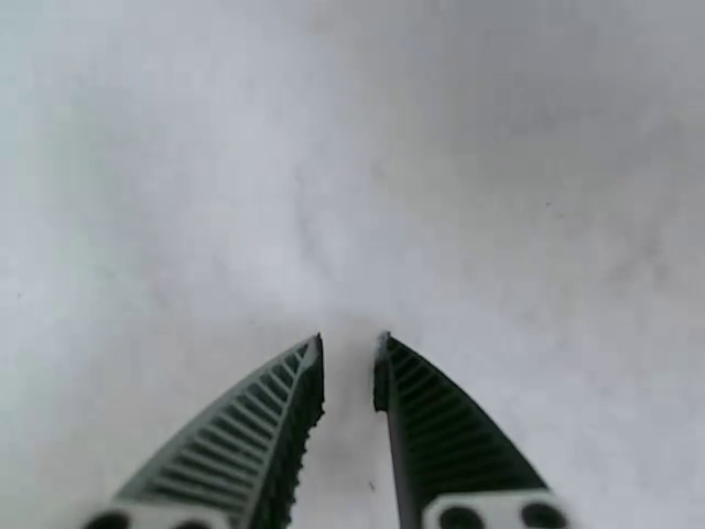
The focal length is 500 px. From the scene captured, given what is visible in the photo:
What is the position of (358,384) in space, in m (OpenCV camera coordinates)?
(0.002, 0.032, 0.134)

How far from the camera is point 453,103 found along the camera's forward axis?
0.126 metres

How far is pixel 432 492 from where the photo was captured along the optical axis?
0.083 meters

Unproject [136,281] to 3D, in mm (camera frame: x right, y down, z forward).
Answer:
(-65, 5, 151)

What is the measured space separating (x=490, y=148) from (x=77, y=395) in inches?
5.63

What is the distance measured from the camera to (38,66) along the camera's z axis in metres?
0.159

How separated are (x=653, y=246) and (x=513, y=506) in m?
0.072

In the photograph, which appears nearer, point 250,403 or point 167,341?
point 250,403

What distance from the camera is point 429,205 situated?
5.05 inches

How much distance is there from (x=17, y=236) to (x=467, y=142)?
0.473 ft

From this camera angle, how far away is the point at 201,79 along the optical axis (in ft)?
0.474

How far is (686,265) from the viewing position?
11.4cm

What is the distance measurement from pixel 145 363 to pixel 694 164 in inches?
6.06

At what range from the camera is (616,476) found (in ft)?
0.388

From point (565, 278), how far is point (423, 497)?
0.065m

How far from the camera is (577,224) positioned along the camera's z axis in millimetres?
119

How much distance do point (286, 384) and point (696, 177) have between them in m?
0.104

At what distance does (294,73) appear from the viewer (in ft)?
0.450

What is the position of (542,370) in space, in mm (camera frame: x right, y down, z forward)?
(47, 26, 122)

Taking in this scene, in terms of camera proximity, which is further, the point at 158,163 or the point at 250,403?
the point at 158,163
